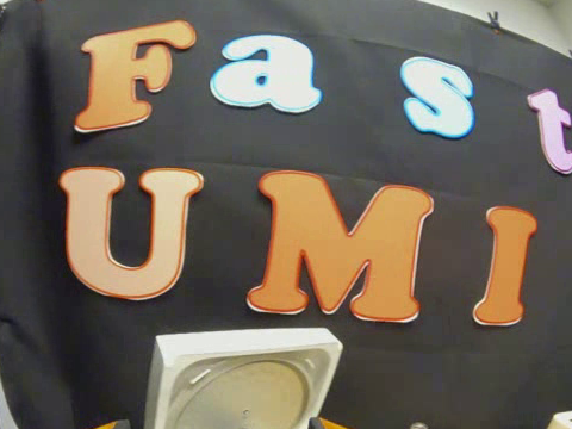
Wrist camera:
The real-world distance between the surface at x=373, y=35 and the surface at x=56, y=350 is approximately 1187 mm.
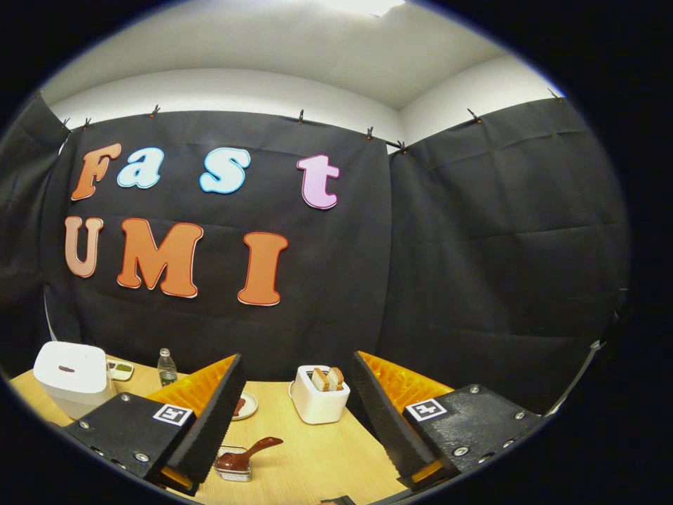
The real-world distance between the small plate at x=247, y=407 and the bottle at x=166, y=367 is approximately 284 mm.
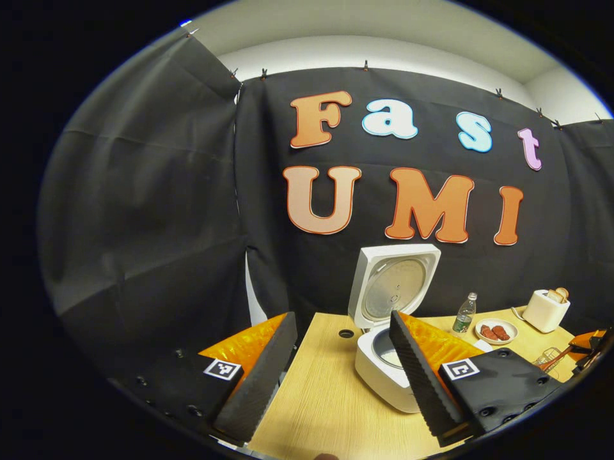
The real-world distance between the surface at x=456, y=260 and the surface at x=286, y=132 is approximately 973 mm.
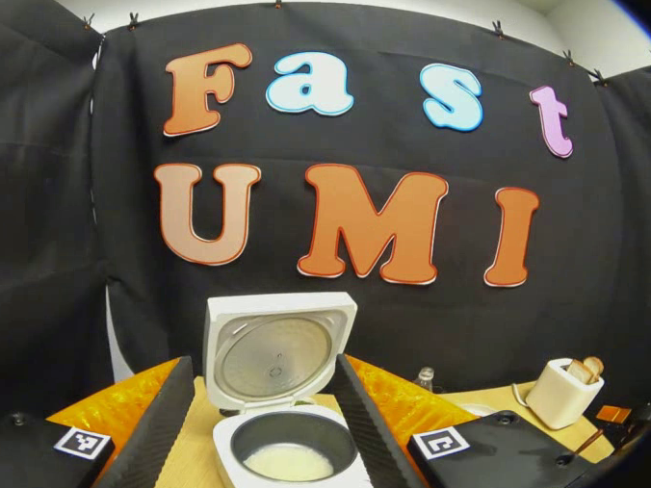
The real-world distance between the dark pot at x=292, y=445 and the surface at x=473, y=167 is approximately 841 mm.
